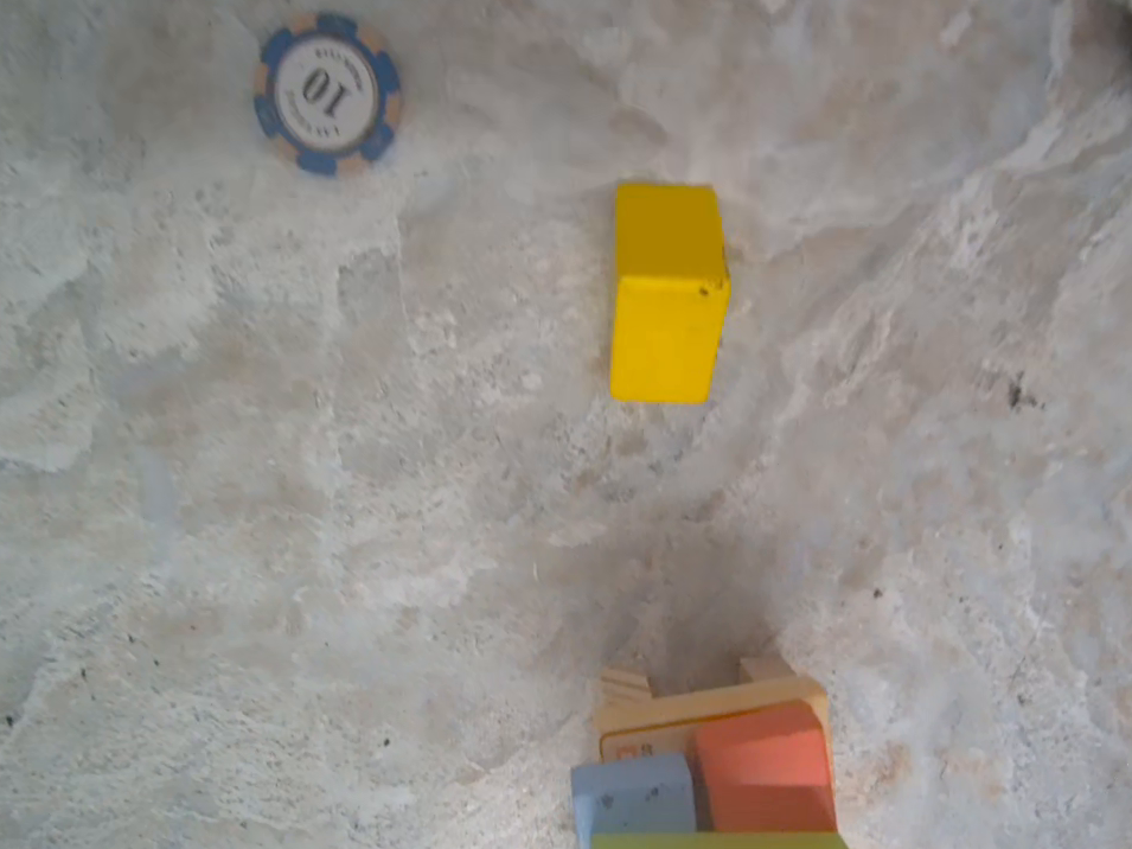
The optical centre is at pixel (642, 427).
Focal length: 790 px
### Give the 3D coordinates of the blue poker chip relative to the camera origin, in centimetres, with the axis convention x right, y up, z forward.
(-7.8, 10.1, 22.0)

